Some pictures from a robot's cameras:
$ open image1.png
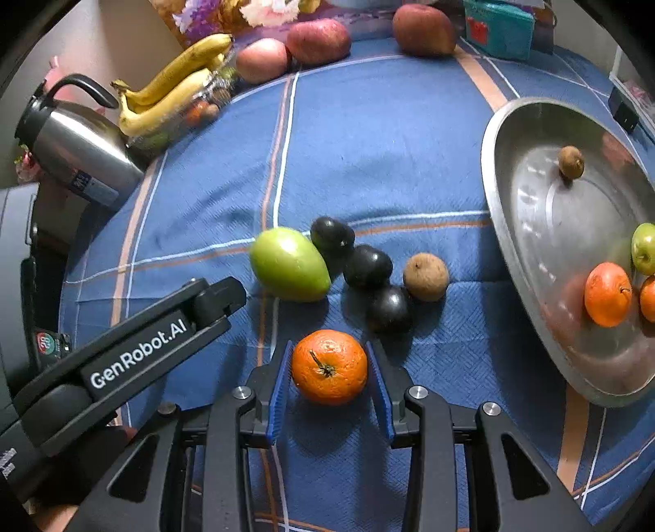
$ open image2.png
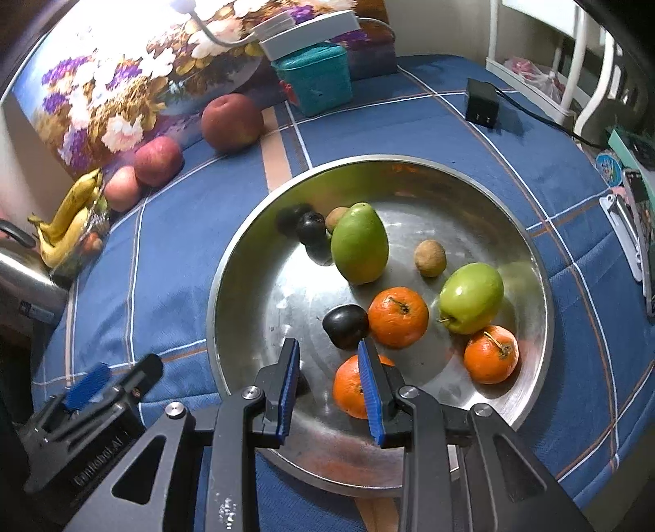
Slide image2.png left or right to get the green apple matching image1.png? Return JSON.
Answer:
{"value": "left"}
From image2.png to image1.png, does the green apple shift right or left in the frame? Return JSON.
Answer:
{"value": "left"}
